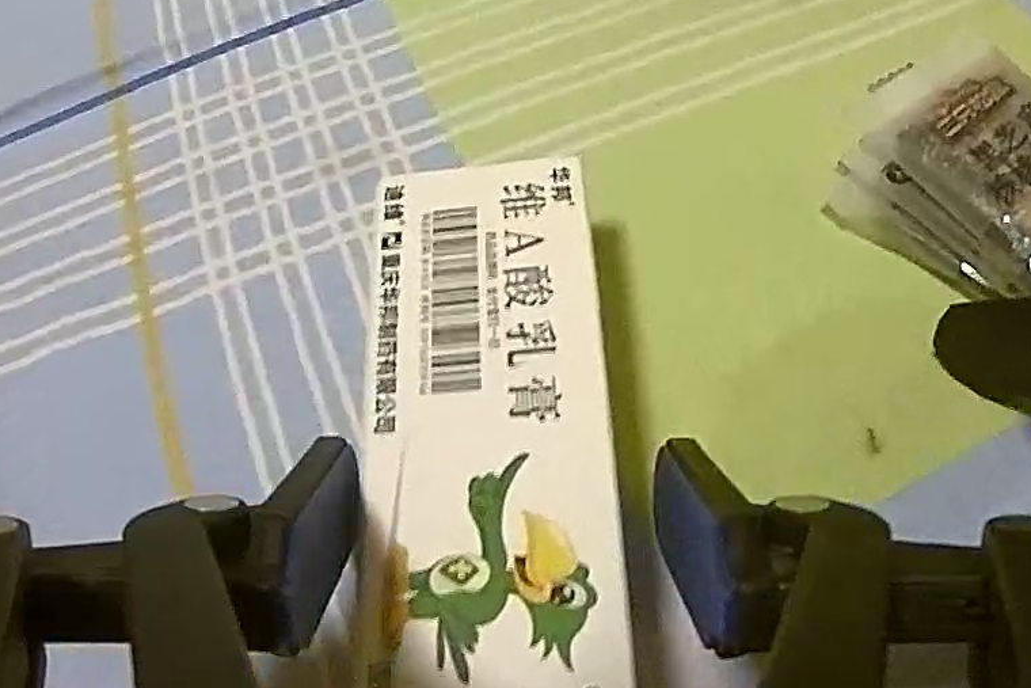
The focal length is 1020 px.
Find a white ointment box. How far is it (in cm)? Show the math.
Location: (503, 383)
Endpoints: (359, 459), (613, 444)
Size in pixels = sqrt((613 - 359)**2 + (459 - 444)**2) = 254 px
Physical size ~ 3.7 cm
Depth = focal length * physical size / size in pixels = 1020 * 3.7 / 254 = 14.9 cm
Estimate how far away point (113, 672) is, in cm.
15.6
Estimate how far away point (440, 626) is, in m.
0.130
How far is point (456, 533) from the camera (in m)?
0.138
